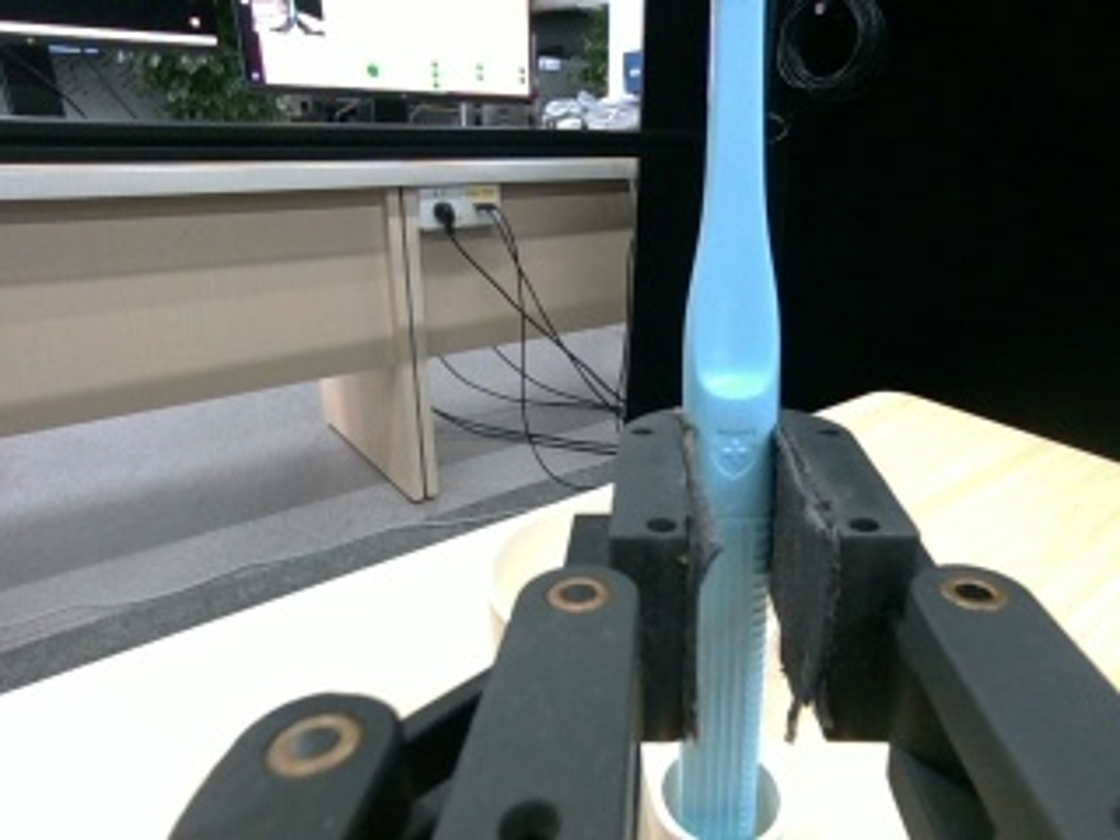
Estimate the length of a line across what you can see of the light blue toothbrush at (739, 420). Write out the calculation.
Real size: about 1.2 cm
Opposite edges: (689, 419), (776, 421)
Apparent size = sqrt((776 - 689)^2 + (421 - 419)^2) = 87 px
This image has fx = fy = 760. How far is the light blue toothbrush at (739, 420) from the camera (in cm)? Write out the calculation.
Depth = focal length * real size / apparent size = 760 * 1.2 / 87 = 10.5 cm
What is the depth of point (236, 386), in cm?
132.2
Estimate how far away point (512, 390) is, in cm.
216.3
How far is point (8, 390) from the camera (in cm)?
113.2
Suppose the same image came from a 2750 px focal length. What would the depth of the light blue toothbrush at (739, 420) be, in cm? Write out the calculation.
Depth = focal length * real size / apparent size = 2750 * 1.2 / 87 = 37.9 cm
